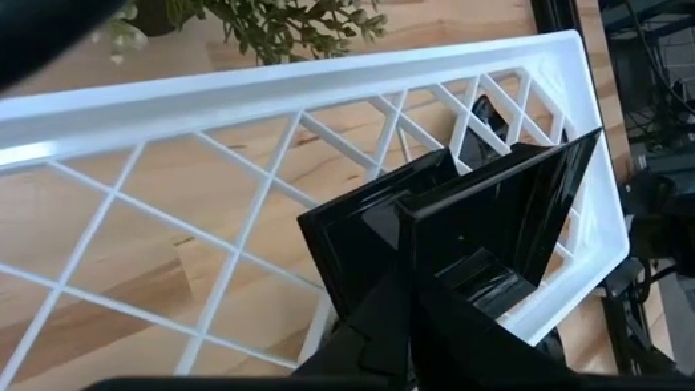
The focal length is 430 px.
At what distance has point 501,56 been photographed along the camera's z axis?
0.216m

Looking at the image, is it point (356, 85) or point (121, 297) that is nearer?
point (356, 85)

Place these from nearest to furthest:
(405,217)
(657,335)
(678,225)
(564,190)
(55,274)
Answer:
(405,217)
(564,190)
(55,274)
(678,225)
(657,335)

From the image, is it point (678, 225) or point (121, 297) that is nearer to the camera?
point (121, 297)

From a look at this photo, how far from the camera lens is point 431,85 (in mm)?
189

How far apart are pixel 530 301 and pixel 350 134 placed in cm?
18.7

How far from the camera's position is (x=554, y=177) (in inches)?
5.47

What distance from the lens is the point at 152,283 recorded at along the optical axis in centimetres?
24.5

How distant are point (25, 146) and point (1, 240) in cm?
14.8

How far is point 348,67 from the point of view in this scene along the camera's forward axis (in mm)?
150

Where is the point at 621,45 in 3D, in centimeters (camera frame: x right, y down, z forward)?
(134.4, -73.3, 206.5)

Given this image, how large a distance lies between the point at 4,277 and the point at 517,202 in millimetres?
233

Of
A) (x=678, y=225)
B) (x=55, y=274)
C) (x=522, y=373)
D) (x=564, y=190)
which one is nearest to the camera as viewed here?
(x=522, y=373)

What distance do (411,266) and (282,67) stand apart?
7.1 centimetres

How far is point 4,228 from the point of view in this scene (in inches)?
8.38

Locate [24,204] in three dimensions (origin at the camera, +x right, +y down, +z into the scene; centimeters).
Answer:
(-15.8, 0.5, 21.8)

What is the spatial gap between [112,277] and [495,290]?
0.199m

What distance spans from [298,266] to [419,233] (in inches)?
7.51

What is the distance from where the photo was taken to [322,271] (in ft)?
0.431

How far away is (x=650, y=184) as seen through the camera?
501mm

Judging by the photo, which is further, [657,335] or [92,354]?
[657,335]

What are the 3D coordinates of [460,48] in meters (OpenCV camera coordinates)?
(0.050, -0.065, 0.190)

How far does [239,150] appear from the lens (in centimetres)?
28.5
